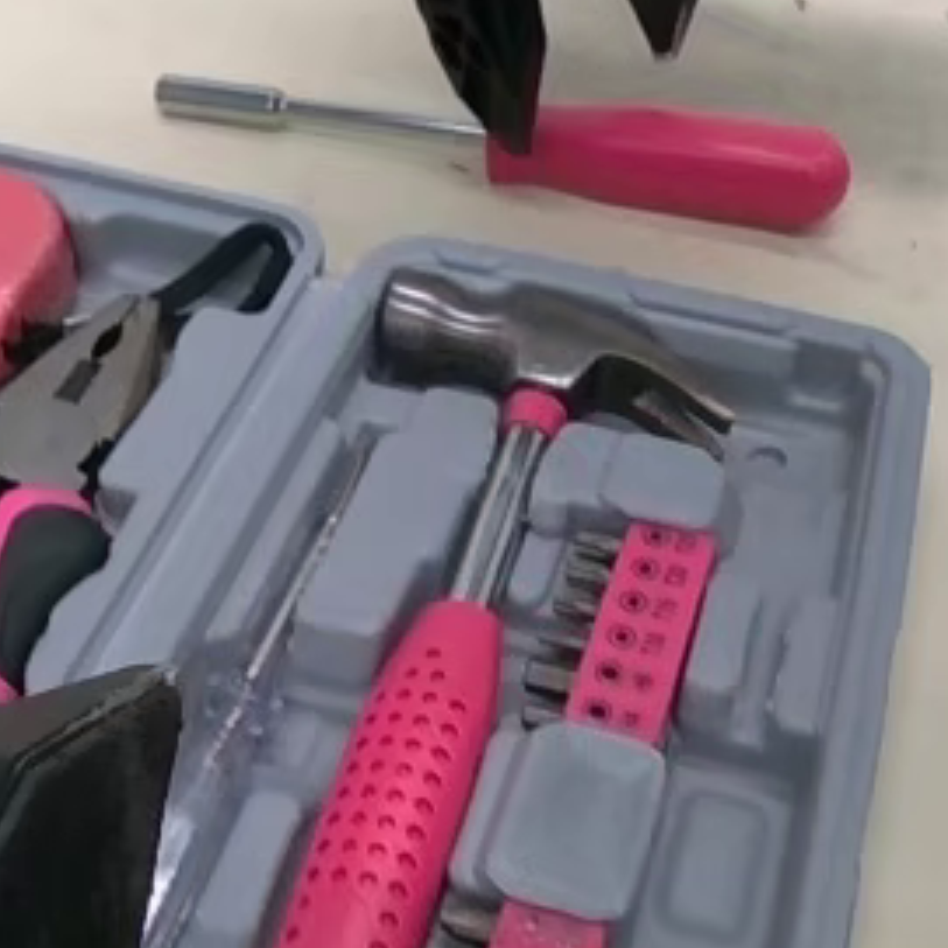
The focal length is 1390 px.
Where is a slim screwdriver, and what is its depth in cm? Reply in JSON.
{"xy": [753, 173], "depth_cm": 32.1}
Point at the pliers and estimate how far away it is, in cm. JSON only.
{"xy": [5, 505], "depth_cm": 24.5}
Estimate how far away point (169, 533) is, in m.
0.244
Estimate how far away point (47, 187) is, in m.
0.307
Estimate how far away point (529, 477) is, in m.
0.260
